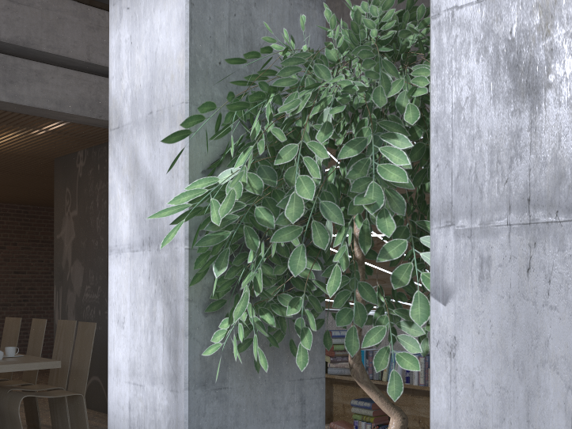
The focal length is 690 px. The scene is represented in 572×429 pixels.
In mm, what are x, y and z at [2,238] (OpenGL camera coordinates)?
(-5799, -508, -14374)

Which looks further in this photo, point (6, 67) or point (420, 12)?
point (6, 67)

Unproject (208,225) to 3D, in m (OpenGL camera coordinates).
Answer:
(-0.16, -0.03, -1.46)

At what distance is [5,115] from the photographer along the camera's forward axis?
24.1 ft

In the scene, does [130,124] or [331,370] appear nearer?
[130,124]

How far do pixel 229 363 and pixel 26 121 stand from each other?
20.9 ft

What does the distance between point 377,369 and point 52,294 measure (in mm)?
14632

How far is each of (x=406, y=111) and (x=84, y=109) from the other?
6.36 m

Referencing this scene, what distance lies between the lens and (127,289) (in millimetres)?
1943

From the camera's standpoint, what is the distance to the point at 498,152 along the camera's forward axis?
1.11 meters

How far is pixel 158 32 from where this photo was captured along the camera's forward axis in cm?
190

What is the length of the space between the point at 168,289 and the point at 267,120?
53 centimetres

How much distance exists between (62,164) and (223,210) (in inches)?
337

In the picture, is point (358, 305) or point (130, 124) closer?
point (358, 305)

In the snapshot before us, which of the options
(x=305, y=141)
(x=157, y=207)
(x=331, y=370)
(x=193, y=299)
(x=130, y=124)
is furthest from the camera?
(x=331, y=370)

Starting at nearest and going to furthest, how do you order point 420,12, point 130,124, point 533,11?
point 533,11, point 420,12, point 130,124

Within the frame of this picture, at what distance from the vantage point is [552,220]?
3.38 ft

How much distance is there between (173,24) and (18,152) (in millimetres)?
7941

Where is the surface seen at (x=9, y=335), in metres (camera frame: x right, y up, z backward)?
(-3.05, -1.34, -7.61)

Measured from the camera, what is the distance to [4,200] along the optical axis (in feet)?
46.1

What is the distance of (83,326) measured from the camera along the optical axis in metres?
6.60

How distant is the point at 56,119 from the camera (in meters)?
7.44

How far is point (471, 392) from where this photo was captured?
1.10 m
